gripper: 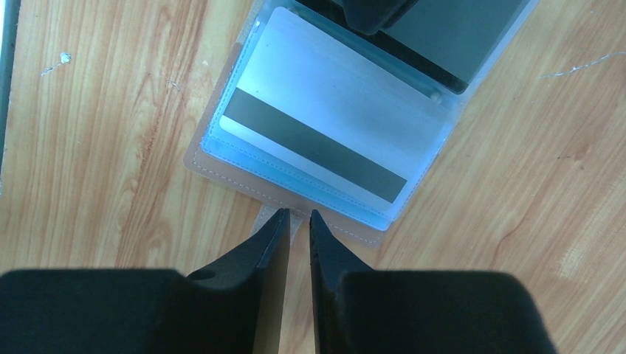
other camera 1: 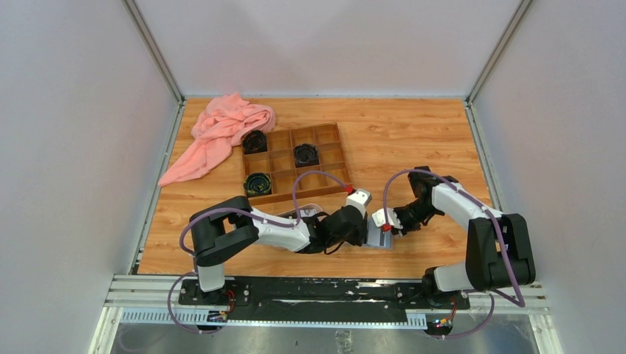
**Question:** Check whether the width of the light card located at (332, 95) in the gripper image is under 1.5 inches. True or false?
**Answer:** false

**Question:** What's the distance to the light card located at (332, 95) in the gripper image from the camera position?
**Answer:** I'd estimate 5.1 inches.

